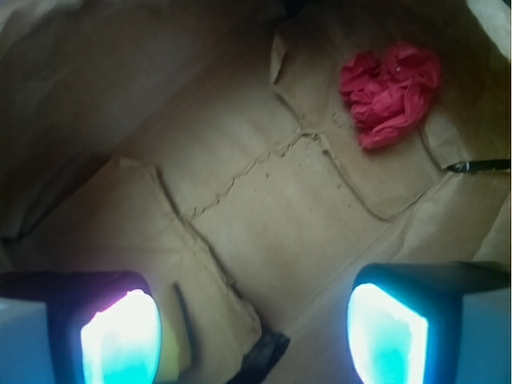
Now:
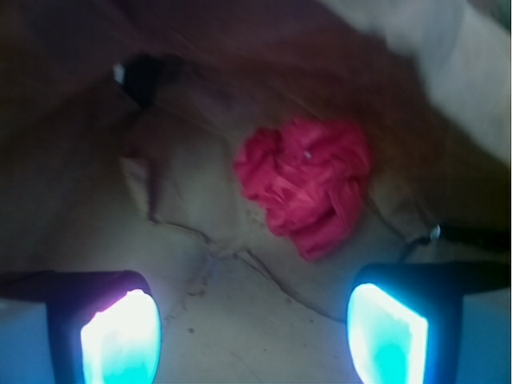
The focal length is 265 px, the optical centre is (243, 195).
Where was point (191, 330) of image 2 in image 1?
[267, 175]
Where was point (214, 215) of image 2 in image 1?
[310, 105]
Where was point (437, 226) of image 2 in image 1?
[467, 163]
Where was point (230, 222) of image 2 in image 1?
[320, 113]
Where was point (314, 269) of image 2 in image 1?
[366, 165]
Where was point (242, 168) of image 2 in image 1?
[346, 74]
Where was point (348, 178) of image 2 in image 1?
[420, 87]
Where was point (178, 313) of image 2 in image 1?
[262, 160]
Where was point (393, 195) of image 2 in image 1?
[443, 131]
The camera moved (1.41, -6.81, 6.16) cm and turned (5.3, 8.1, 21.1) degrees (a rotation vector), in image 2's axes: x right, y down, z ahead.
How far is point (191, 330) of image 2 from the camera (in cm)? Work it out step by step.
Same point in image 1: (267, 175)
Lens distortion: small
Corrected for the turn = (267, 175) rotated by (-5.3, -8.1, -21.1) degrees = (226, 199)
Parallax in y = 199 − 330 = -131 px
Pixels from centre = 199 − 195 = 4 px
Depth = (focal length × move down − pixels from centre × move ahead) / parallax = (265 × (-6.81) − 4 × 6.16) / (-131) = (-1804.65 − 24.64) / (-131) = -1829.29 / (-131) = 14.0 cm
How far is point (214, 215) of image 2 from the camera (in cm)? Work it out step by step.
Same point in image 1: (310, 105)
Lens distortion: small
Corrected for the turn = (310, 105) rotated by (-5.3, -8.1, -21.1) degrees = (240, 122)
Parallax in y = 122 − 215 = -93 px
Pixels from centre = 122 − 195 = -73 px
Depth = (focal length × move down − pixels from centre × move ahead) / parallax = (265 × (-6.81) − (-73) × 6.16) / (-93) = (-1804.65 − (-449.68)) / (-93) = -1354.97 / (-93) = 14.6 cm
